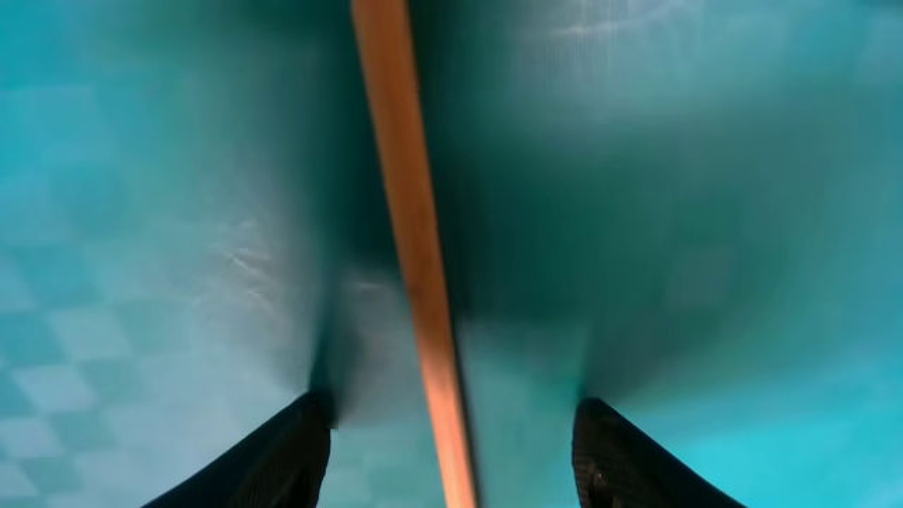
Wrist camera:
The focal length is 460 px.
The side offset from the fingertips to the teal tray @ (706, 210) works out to 2 inches to the right.
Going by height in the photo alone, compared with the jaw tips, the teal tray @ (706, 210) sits higher.
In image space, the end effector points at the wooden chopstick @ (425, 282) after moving up.
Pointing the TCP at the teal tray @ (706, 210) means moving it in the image up.
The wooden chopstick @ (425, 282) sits 3 inches from the camera.
